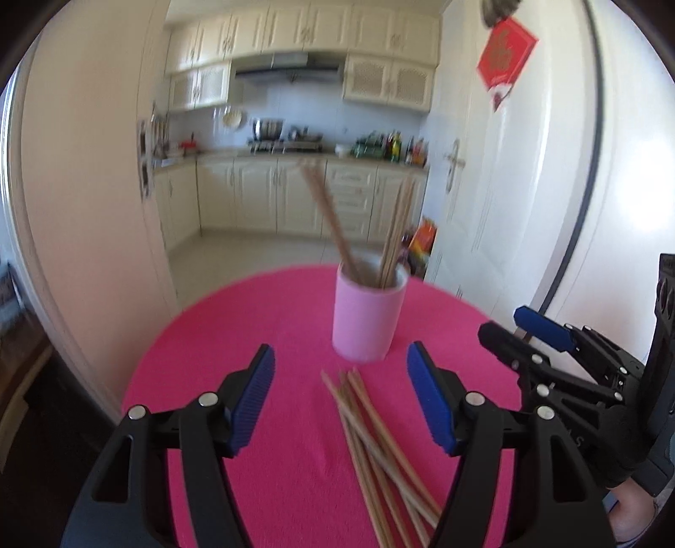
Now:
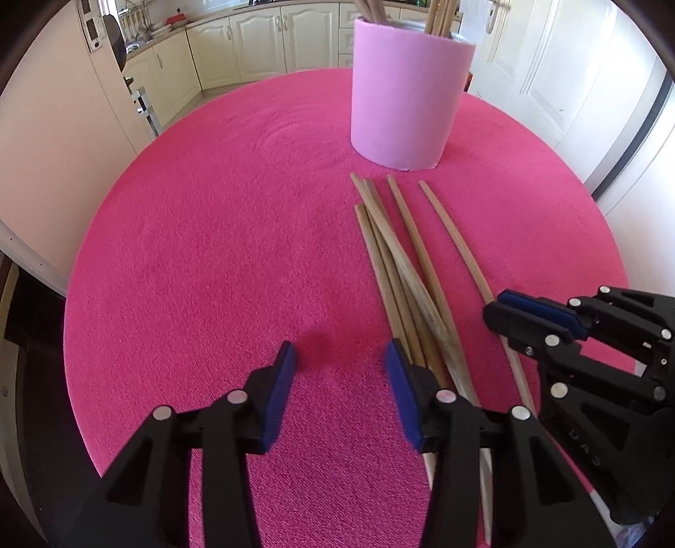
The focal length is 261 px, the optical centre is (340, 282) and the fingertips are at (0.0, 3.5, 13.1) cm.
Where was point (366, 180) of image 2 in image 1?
[342, 374]
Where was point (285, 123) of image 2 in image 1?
[290, 322]
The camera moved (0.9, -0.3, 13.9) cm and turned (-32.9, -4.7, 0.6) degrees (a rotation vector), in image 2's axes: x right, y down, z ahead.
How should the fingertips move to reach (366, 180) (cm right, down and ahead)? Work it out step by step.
Same point in image 1: (342, 374)
Lens distortion: too large to triangulate
Depth by eye ≈ 17.5 cm
Right of the camera ≈ 1.8 cm
Down from the camera ≈ -7.3 cm
From the fingertips = (right, down, depth) − fingertips = (1.8, -7.3, 17.5) − (0.0, 3.5, 13.1) = (1.8, -10.8, 4.4) cm
Between the fingers? no
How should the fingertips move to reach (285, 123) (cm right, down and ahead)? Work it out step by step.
Same point in image 1: (290, 322)
Lens distortion: too large to triangulate
Depth by eye ≈ 21.1 cm
Right of the camera ≈ -5.3 cm
Down from the camera ≈ -15.2 cm
From the fingertips = (right, down, depth) − fingertips = (-5.3, -15.2, 21.1) − (0.0, 3.5, 13.1) = (-5.3, -18.7, 8.0) cm
Between the fingers? no
